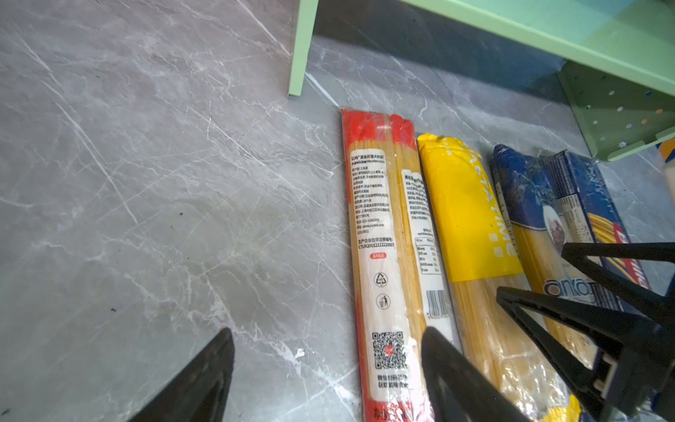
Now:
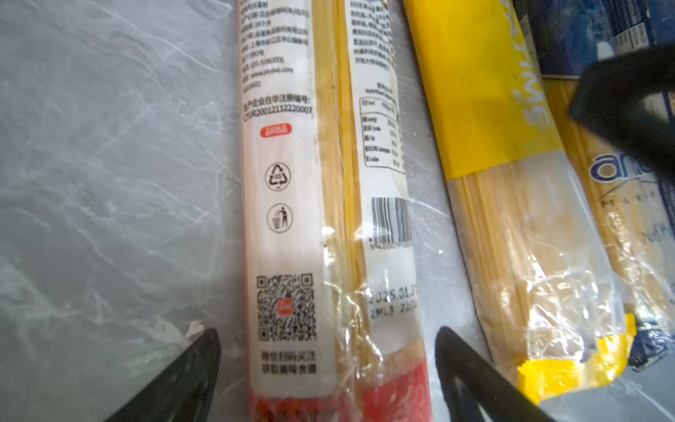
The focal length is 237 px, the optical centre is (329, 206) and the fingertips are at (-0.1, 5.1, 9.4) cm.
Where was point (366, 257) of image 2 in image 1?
[427, 323]
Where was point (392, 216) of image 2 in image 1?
[437, 300]
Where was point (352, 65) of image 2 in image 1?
[410, 220]
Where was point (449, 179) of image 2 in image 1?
[450, 282]
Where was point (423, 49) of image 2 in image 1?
[435, 203]
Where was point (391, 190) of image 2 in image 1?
[435, 286]
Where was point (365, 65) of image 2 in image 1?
[416, 220]
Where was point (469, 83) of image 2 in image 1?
[461, 228]
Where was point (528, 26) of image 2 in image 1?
[500, 189]
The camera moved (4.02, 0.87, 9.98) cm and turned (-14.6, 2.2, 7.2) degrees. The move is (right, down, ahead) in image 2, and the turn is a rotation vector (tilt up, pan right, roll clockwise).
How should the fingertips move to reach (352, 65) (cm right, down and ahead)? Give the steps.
In image 1: (410, 220)
Lens distortion: small, but non-square pixels can throw off triangulation
Estimated depth ≈ 10.7 cm
Right of the camera ≈ 1.1 cm
Down from the camera ≈ -6.0 cm
From the fingertips = (right, down, depth) - fingertips = (1.1, -6.0, 10.7) - (-0.1, 5.1, 9.4) = (1.2, -11.1, 1.3) cm
Between the fingers? no
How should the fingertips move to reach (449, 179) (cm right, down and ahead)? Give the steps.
In image 1: (450, 282)
Lens distortion: small, but non-square pixels can throw off triangulation
Estimated depth ≈ 14.3 cm
Right of the camera = (x - centre x) · depth / focal length = (449 - 329) · 14.3 / 237 = 7.2 cm
Down from the camera = (y - centre y) · depth / focal length = (179 - 206) · 14.3 / 237 = -1.6 cm
From the fingertips = (right, down, depth) - fingertips = (7.2, -1.6, 14.3) - (-0.1, 5.1, 9.4) = (7.3, -6.7, 4.9) cm
Between the fingers? no
